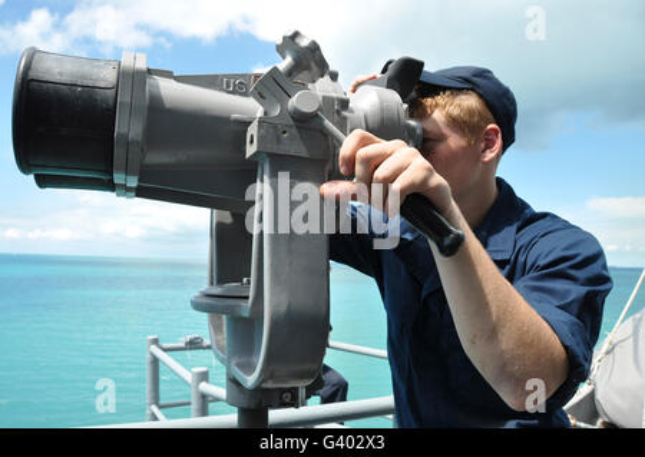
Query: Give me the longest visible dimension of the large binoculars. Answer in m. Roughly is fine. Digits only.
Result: 0.62
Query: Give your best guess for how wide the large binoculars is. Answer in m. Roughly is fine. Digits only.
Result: 0.38
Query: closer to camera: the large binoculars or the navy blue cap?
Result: large binoculars
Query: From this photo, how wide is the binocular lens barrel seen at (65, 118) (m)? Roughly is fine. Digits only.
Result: 0.17
